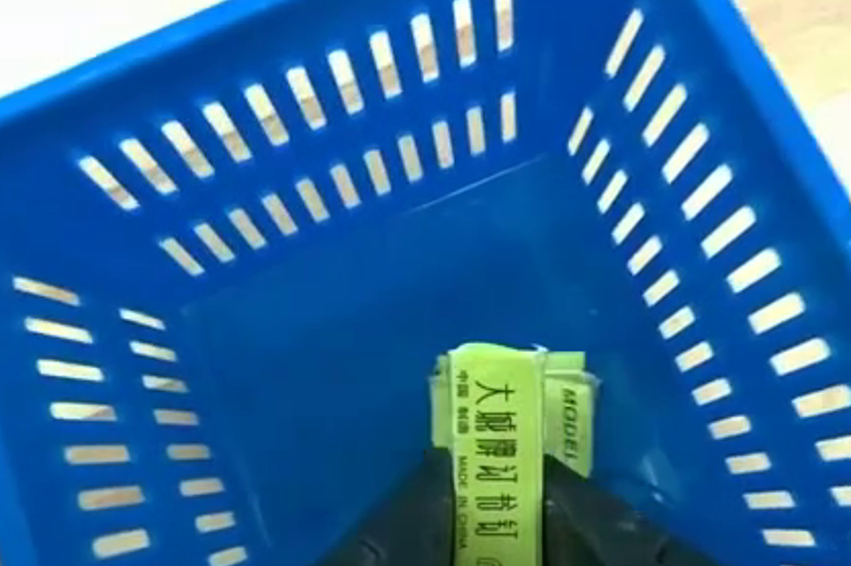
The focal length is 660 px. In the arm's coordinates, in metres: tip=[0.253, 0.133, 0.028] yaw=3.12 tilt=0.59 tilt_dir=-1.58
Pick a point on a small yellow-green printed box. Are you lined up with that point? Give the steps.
Small yellow-green printed box: at (500, 501)
Going straight down, the gripper lands at: (490, 482)
Error right in the picture ≈ 0.000 m
Error up in the picture ≈ -0.004 m
Picture right, in the arm's axes = (cos(yaw), sin(yaw)) = (cos(3.12), sin(3.12)) = (-1.000, 0.022)
Picture up, in the arm's axes = (-sin(yaw), cos(yaw)) = (-0.022, -1.000)
Move = error right * picture right + error up * picture up = 0.000 * (-1.000, 0.022) + (-0.004) * (-0.022, -1.000) = (0.000, 0.004) m
New position = tip + move = (0.253, 0.133) + (0.000, 0.004) = (0.253, 0.137) m
Length of the move = sqrt(0.000^2 + 0.004^2) = 0.004 m
Lined up (within 0.02 m)? 0.004 < 0.02, so yes
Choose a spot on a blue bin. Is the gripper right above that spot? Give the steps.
Blue bin: at (281, 258)
Going straight down, the gripper lands at: (490, 482)
Error right in the picture ≈ -0.043 m
Error up in the picture ≈ 0.051 m
Picture right, in the arm's axes = (cos(yaw), sin(yaw)) = (cos(3.12), sin(3.12)) = (-1.000, 0.022)
Picture up, in the arm's axes = (-sin(yaw), cos(yaw)) = (-0.022, -1.000)
Move = error right * picture right + error up * picture up = -0.043 * (-1.000, 0.022) + 0.051 * (-0.022, -1.000) = (0.042, -0.052) m
New position = tip + move = (0.253, 0.133) + (0.042, -0.052) = (0.295, 0.081) m
Length of the move = sqrt(0.042^2 + (-0.052)^2) = 0.067 m
Lined up (within 0.02 m)? 0.067 >= 0.02, so no
